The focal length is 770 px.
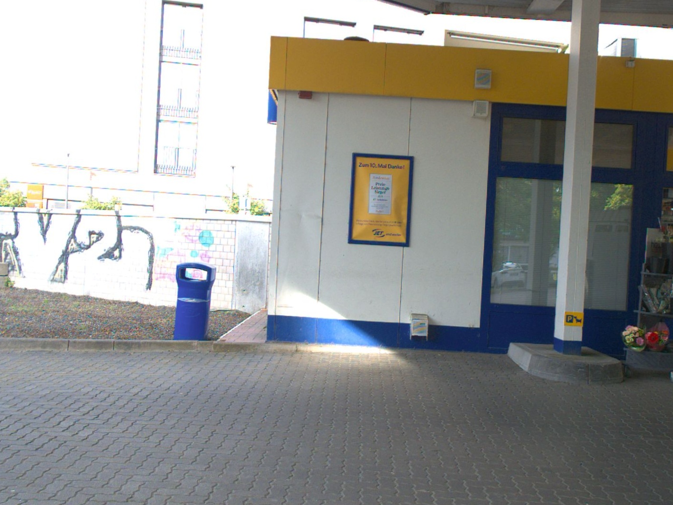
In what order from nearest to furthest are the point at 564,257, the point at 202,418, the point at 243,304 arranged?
the point at 202,418, the point at 564,257, the point at 243,304

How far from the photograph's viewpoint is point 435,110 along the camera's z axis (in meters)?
9.24

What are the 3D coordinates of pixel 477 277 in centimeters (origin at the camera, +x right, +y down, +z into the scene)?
(171, 29, 926)

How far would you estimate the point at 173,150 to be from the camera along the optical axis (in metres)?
39.8

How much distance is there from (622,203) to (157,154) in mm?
33152

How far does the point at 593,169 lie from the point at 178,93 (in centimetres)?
3387

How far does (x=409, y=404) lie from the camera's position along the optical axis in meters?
6.80

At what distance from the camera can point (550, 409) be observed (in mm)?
6663

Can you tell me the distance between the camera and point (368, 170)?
9.23 m

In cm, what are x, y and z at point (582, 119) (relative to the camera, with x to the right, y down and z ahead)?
(267, -137, 829)

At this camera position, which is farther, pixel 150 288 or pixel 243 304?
pixel 150 288

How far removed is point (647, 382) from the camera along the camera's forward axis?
7831 millimetres

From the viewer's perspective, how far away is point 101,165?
38863mm

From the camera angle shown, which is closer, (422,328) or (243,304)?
(422,328)

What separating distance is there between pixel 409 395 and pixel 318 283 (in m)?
2.56

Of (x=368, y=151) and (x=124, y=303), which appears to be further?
(x=124, y=303)

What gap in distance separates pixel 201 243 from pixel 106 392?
776 centimetres

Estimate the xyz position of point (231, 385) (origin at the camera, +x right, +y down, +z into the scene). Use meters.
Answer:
(-1.01, 1.22, 7.36)

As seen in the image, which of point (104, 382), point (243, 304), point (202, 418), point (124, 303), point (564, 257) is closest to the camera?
point (202, 418)

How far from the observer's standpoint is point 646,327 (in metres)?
8.12

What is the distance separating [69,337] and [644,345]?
6.81 metres

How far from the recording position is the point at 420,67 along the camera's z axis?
9.14m

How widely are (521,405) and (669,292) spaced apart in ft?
9.13
